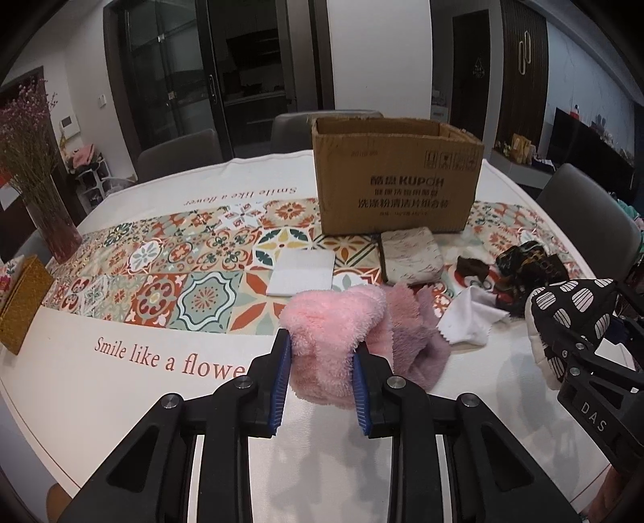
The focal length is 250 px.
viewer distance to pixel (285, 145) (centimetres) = 71
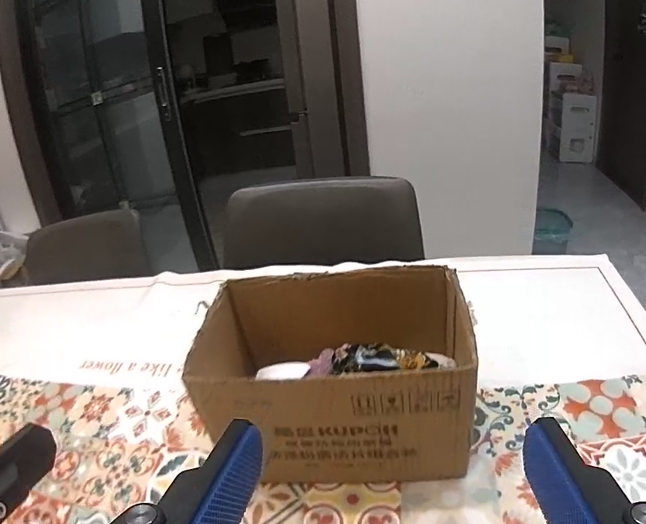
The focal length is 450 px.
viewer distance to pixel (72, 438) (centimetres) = 49
